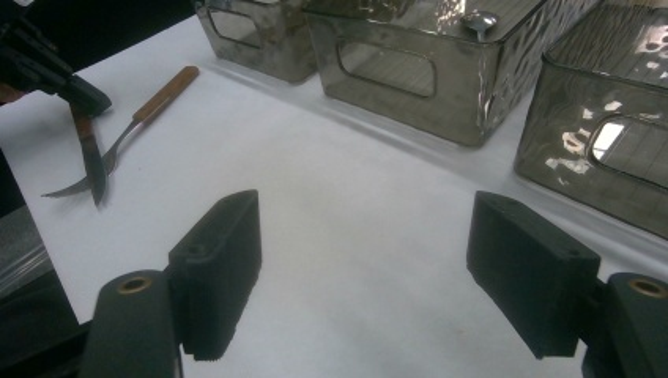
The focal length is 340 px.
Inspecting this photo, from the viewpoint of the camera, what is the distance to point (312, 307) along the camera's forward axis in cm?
18.2

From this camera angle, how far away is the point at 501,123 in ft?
0.813

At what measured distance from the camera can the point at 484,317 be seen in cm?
16.4

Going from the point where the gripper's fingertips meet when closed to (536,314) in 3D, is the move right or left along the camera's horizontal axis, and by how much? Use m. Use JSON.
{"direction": "right", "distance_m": 0.036}

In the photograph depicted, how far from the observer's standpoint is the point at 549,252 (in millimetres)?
70

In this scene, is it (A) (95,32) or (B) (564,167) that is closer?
(B) (564,167)

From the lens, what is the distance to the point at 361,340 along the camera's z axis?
0.167 meters

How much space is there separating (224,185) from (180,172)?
0.047 m

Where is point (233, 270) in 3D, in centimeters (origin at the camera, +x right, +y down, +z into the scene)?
(-2.2, 1.8, 7.7)

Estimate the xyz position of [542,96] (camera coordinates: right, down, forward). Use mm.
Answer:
(106, -47, 172)

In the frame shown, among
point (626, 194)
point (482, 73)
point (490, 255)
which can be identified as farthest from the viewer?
point (482, 73)

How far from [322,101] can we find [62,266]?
0.232 meters

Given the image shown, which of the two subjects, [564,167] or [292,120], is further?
[292,120]

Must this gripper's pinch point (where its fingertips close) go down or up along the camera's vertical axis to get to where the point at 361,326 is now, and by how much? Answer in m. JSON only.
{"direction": "down", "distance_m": 0.063}

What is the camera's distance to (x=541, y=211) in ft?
0.641

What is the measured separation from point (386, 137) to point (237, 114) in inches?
5.73

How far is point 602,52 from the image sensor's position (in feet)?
0.805

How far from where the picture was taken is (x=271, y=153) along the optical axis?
0.272 metres

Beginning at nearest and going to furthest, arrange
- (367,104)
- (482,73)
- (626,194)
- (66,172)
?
1. (626,194)
2. (482,73)
3. (367,104)
4. (66,172)

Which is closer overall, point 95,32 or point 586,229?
point 586,229

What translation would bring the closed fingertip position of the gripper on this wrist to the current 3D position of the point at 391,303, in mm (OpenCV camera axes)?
(21, 52, 64)

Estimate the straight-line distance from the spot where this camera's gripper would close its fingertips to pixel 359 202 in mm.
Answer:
112

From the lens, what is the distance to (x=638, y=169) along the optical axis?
6.30 inches

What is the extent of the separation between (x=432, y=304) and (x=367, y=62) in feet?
0.562

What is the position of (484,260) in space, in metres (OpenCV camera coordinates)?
(0.042, 0.020, 0.094)

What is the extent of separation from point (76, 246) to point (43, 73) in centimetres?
18.0

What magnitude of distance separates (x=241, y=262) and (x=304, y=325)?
4.32 inches
